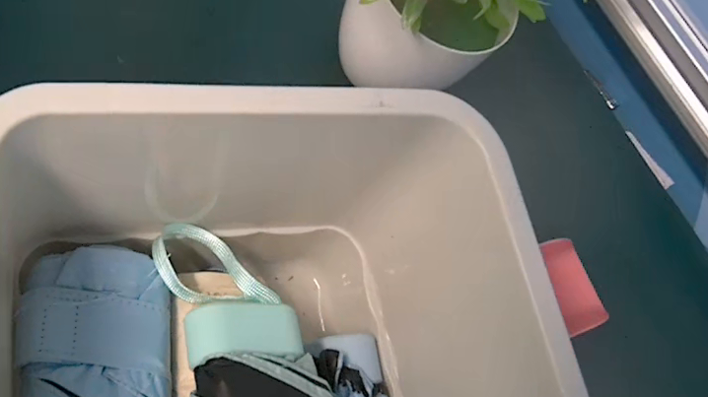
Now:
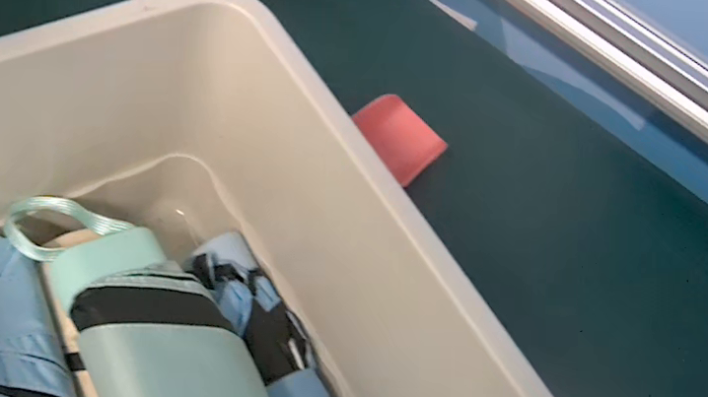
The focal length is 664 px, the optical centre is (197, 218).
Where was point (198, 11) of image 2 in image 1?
[431, 121]
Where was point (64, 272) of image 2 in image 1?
[202, 327]
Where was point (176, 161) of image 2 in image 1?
[333, 234]
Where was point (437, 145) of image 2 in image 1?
[596, 309]
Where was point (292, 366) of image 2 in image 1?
out of view
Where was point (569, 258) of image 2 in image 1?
out of view
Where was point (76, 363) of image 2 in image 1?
out of view
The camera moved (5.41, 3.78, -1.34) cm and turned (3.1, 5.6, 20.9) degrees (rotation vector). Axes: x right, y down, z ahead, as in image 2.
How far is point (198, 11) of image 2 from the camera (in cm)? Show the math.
Same point in image 1: (431, 121)
Lens distortion: small, but non-square pixels can throw off triangulation
Depth by eye ≈ 30.9 cm
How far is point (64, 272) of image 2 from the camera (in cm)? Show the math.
Same point in image 1: (202, 327)
Lens distortion: small
Corrected for the turn = (202, 327) rotated by (-3.1, -5.6, -20.9) degrees = (184, 366)
Shift in x = 184 − 64 = 120 px
Pixels from centre = 184 − 197 = -13 px
Depth = (focal length × move right − pixels from centre × move ahead) / shift = (664 × 5.41 − (-13) × (-1.34)) / 120 = (3592.24 − 17.42) / 120 = 3574.82 / 120 = 29.8 cm
